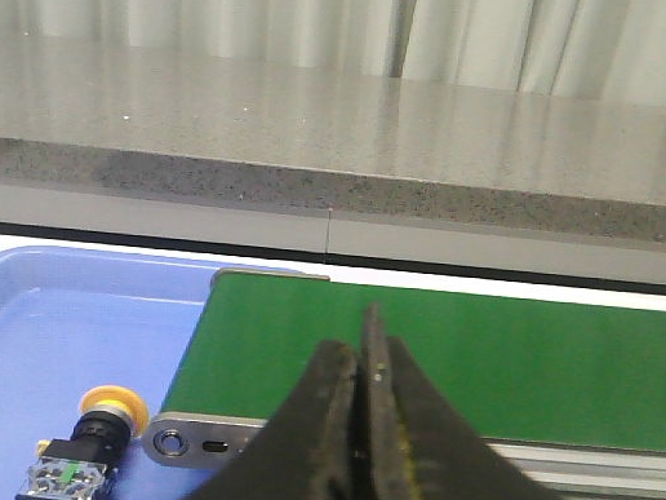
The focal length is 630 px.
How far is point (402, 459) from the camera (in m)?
0.075
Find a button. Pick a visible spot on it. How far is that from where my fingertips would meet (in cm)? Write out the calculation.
Where the fingertips would meet: at (356, 417), depth ≈ 11.6 cm
Button: at (79, 460), depth ≈ 31.2 cm
Forward = object depth − fingertip depth = 31.2 − 11.6 = 19.6 cm
Right of the fingertips ≈ -13.5 cm
Down from the fingertips ≈ 7.6 cm
Straight-line distance = √(forward² + right² + down²) = √(19.6² + (-13.5)² + 7.6²) = 25.0 cm
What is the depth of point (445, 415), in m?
0.086
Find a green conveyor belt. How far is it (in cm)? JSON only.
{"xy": [487, 359], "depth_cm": 36.3}
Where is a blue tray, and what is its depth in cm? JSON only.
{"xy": [35, 340], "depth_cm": 44.6}
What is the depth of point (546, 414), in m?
0.326
